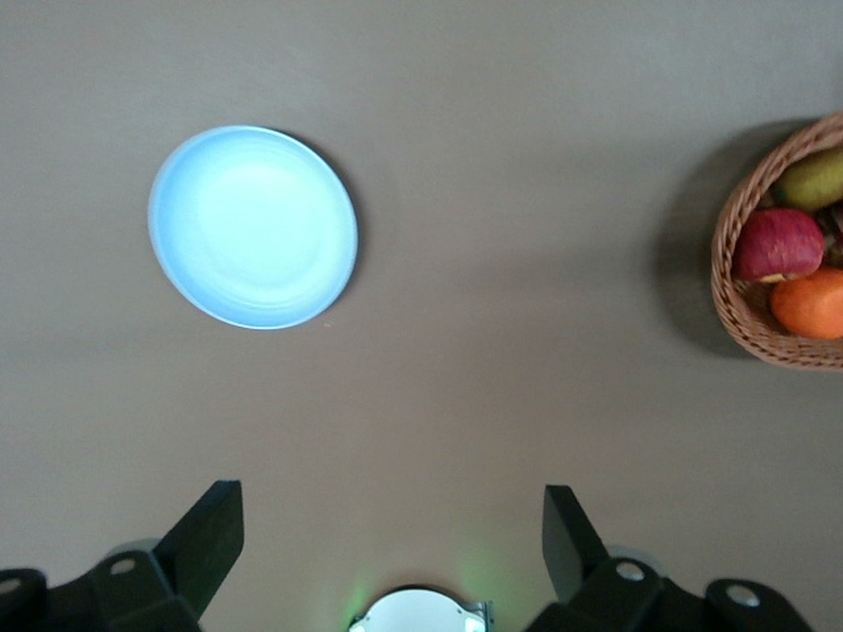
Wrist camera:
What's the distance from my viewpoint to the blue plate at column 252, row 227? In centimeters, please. Roughly 51.1 cm
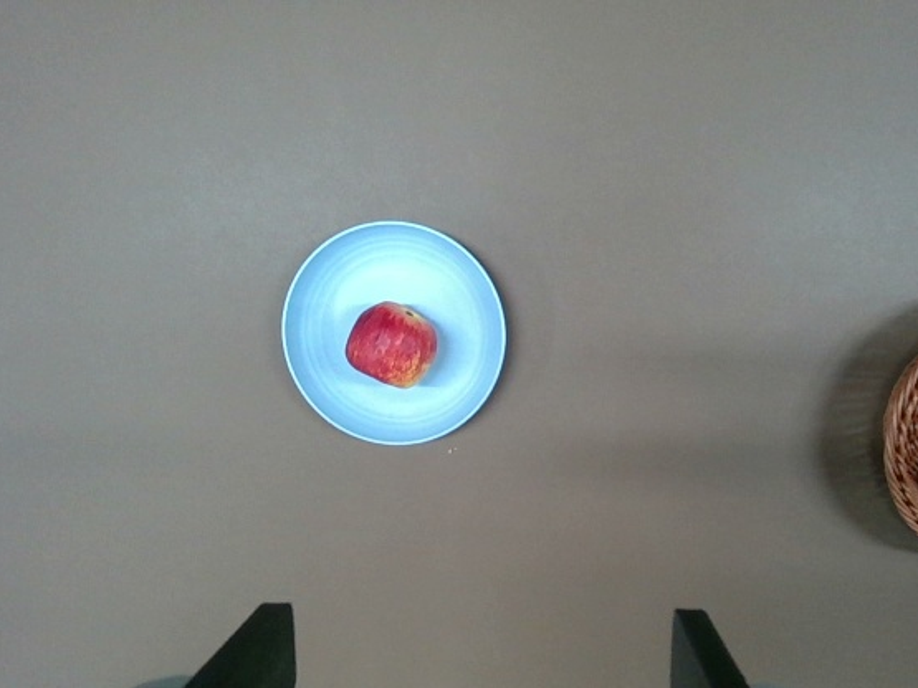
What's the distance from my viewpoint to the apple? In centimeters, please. Roughly 52.1 cm
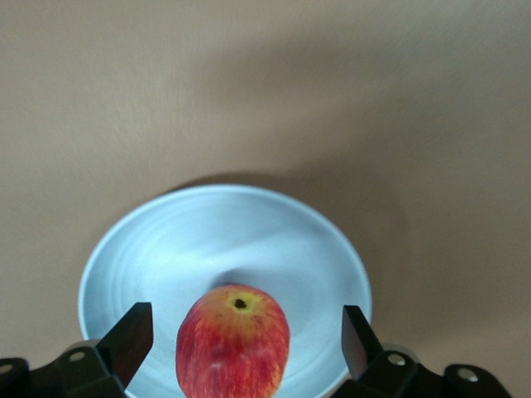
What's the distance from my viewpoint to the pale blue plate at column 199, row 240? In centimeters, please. Roughly 22.0 cm
